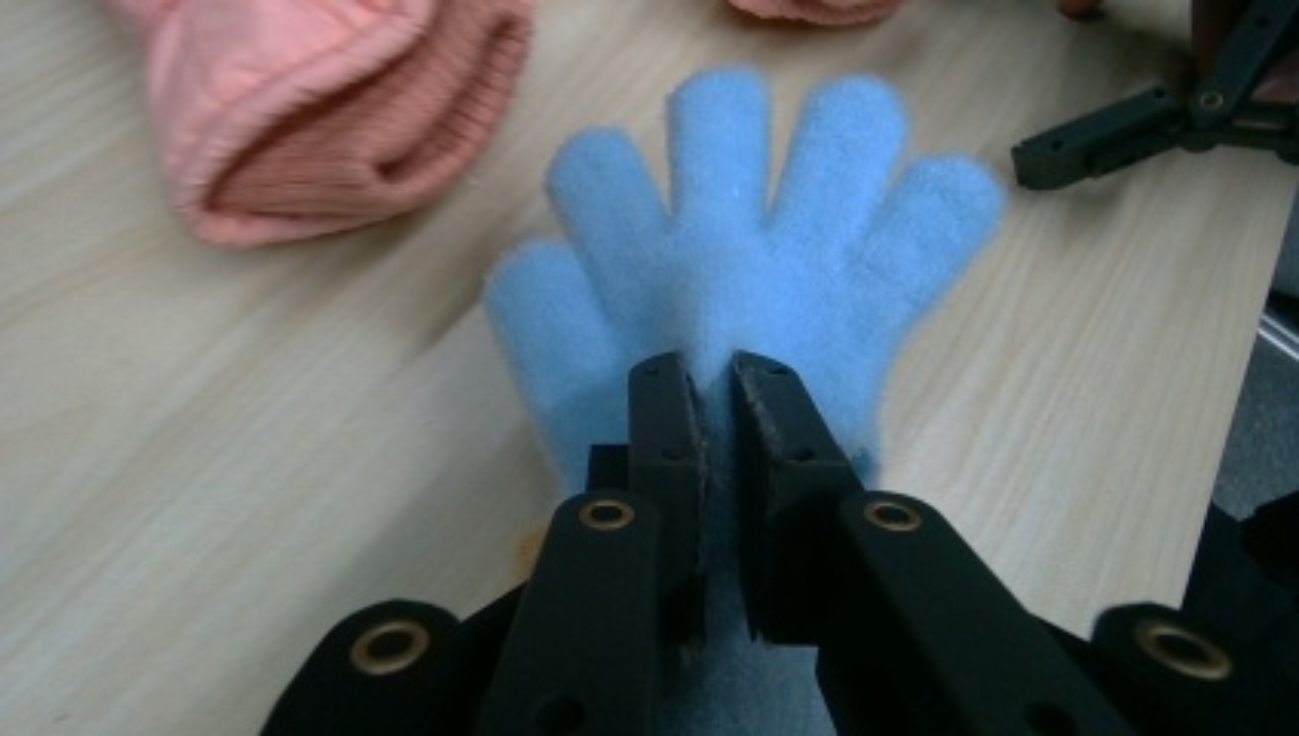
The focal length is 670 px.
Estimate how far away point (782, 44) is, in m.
0.224
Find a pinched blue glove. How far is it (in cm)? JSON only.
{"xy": [801, 280], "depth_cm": 12.4}
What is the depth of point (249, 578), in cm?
13.6
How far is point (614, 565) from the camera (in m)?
0.063
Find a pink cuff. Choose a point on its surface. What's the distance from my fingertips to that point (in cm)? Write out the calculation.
Where the fingertips would meet: pixel (706, 412), depth ≈ 11.4 cm
Pink cuff: pixel (326, 99), depth ≈ 13.6 cm
Ahead = object depth - fingertip depth = 13.6 - 11.4 = 2.2 cm
Right of the fingertips ≈ -7.6 cm
Down from the fingertips ≈ -6.3 cm
Distance = √(ahead² + right² + down²) = √(2.2² + (-7.6)² + (-6.3)²) = 10.1 cm
